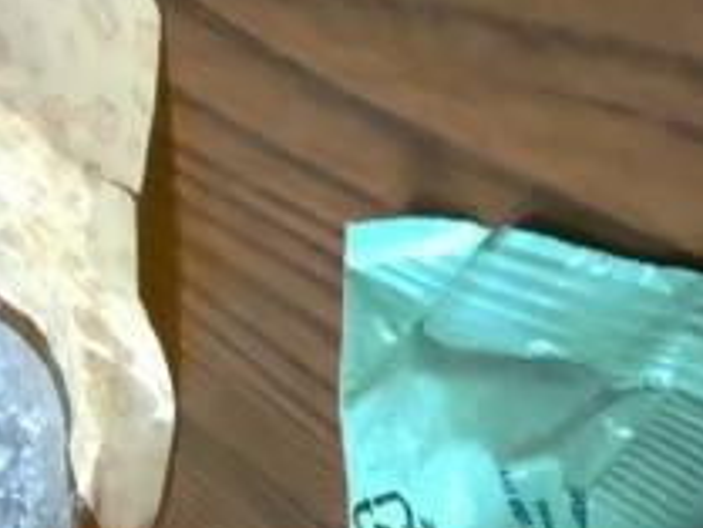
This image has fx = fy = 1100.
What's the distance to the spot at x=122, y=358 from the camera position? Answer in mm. Around 175 millimeters.
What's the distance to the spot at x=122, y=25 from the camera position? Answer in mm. Around 140 millimeters.
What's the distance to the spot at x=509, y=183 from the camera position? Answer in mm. Around 97 millimeters.
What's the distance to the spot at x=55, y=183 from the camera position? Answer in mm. Around 157 millimeters.
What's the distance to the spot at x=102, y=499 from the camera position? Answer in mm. Around 193 millimeters.
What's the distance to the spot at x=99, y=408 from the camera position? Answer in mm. Around 181 millimeters.
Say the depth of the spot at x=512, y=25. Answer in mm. Around 89 millimeters.
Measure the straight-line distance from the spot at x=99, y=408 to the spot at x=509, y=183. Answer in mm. Around 104 millimeters.
